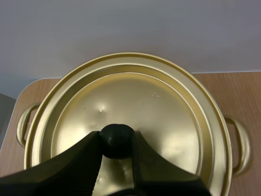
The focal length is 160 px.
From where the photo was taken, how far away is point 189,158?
0.139 meters

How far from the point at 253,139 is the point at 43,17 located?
0.281 meters

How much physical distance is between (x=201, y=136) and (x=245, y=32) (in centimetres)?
11.9

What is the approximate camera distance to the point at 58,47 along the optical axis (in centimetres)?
19.5

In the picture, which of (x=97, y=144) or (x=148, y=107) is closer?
(x=97, y=144)

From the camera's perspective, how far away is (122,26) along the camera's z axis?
158 millimetres

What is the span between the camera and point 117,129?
4.74 inches

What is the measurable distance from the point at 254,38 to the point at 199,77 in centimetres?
8.7

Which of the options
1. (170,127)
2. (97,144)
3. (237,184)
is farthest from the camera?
(237,184)

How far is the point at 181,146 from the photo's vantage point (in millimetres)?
143

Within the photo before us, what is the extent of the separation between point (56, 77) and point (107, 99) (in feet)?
0.524

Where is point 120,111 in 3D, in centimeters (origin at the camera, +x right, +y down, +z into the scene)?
(-1.3, 1.4, 16.2)

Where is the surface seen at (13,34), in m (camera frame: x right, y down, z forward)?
(-0.132, -0.069, 0.173)

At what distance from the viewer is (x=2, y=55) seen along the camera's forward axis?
21.3 cm

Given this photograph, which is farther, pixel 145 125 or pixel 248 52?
pixel 248 52

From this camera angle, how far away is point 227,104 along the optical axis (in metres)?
0.226

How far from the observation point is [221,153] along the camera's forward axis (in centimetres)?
13.1
